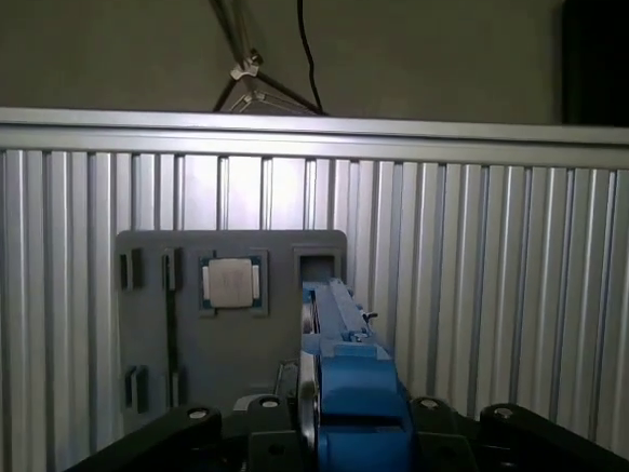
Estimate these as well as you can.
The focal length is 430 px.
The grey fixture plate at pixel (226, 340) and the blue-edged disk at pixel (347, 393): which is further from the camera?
the grey fixture plate
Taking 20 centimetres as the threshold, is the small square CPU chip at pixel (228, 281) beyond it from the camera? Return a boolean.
true
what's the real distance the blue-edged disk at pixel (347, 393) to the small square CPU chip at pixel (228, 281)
26.9 centimetres
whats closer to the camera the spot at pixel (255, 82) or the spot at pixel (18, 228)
the spot at pixel (18, 228)
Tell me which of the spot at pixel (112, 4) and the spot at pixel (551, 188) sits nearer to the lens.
the spot at pixel (551, 188)
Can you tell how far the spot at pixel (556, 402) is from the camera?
40.5 centimetres
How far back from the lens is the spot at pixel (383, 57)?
114.2 centimetres
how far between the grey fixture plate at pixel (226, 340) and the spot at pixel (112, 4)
110.6 centimetres
